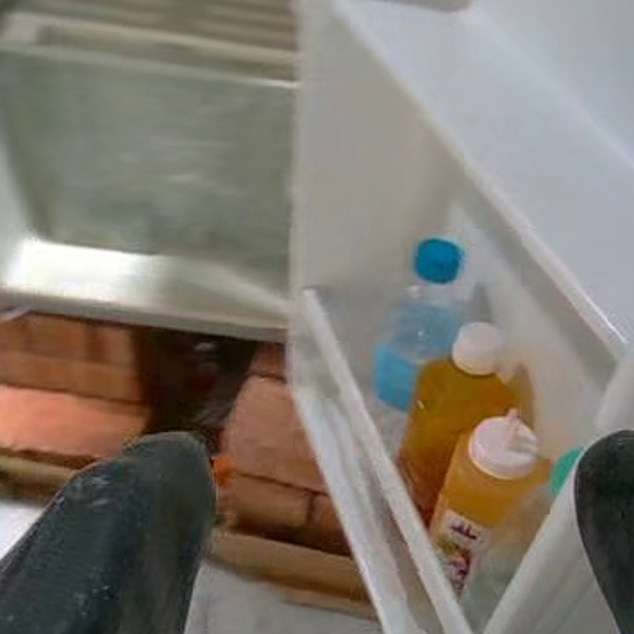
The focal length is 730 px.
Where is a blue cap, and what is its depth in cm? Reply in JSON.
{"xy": [440, 258], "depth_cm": 43.1}
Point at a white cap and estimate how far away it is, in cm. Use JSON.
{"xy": [479, 343], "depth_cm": 42.1}
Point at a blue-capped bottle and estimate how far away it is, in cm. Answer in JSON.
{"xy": [424, 322], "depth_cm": 46.4}
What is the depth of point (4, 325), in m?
0.86
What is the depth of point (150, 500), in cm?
7.7
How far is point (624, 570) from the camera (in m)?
0.09
